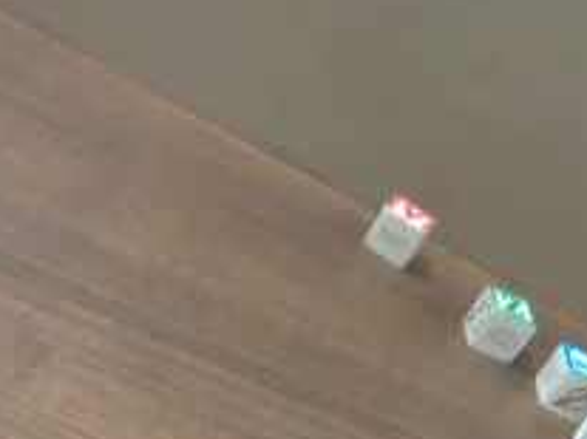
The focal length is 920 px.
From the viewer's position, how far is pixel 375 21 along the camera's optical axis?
58.9cm

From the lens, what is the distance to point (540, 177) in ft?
1.989

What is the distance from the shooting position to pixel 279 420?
15.47 inches

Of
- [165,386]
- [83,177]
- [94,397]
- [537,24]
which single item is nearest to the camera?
[94,397]

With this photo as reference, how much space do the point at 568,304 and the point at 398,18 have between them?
23.1 cm

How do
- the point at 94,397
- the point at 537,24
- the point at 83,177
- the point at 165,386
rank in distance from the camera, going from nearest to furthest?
the point at 94,397
the point at 165,386
the point at 83,177
the point at 537,24

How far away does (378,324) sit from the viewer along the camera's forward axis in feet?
1.652

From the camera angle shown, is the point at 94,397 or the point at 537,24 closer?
the point at 94,397

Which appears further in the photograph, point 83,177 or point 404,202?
point 404,202

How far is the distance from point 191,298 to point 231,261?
0.161 feet

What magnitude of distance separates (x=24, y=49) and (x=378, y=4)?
0.705ft

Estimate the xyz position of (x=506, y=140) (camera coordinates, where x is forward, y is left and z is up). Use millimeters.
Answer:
(602, -141, 52)

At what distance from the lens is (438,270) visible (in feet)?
1.954

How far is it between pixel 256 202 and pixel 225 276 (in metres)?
0.095

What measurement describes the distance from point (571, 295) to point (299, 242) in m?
0.219

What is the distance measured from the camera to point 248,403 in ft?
1.293

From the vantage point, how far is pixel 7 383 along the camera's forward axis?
0.345 meters

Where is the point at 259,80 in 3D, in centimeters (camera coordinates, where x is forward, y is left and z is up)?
(61.9, 1.9, 8.9)

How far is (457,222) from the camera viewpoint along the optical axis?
63.1 centimetres

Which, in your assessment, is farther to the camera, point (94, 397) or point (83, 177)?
point (83, 177)

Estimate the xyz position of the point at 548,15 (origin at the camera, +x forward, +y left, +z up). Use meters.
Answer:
(0.565, -0.158, 0.125)

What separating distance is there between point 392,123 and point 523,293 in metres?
0.149

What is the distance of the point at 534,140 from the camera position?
597 millimetres
